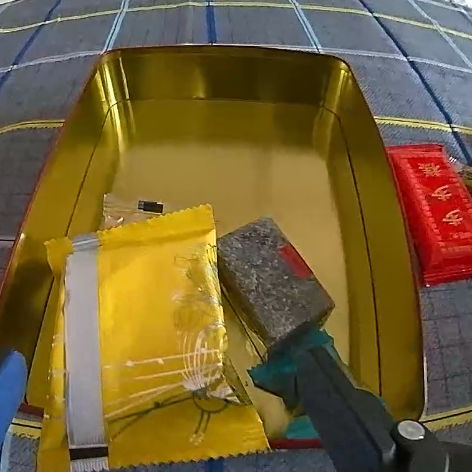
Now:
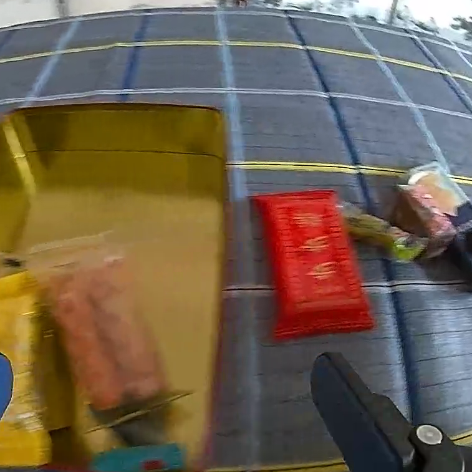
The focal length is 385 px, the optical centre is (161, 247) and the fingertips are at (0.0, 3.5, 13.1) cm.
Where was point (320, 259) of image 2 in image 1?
[448, 207]
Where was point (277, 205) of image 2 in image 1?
[402, 155]
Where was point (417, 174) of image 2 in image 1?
out of view
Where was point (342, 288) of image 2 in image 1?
out of view
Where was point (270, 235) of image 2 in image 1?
[403, 184]
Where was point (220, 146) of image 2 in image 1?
[351, 95]
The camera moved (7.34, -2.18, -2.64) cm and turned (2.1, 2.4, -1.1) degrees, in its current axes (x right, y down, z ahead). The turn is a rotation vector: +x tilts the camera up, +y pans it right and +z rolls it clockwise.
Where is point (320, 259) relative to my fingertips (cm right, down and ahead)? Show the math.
Same point in image 1: (448, 207)
Lens distortion: too large to triangulate
Estimated depth ≈ 22.5 cm
Right of the camera ≈ 9.9 cm
Down from the camera ≈ 0.8 cm
From the fingertips = (right, down, depth) − fingertips = (9.9, 0.8, 22.5) − (0.0, 3.5, 13.1) = (9.9, -2.7, 9.4) cm
Between the fingers? no
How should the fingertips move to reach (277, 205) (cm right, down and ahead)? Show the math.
Same point in image 1: (402, 155)
Lens distortion: too large to triangulate
Estimated depth ≈ 25.4 cm
Right of the camera ≈ 7.9 cm
Down from the camera ≈ -2.9 cm
From the fingertips = (right, down, depth) − fingertips = (7.9, -2.9, 25.4) − (0.0, 3.5, 13.1) = (7.9, -6.4, 12.3) cm
Between the fingers? no
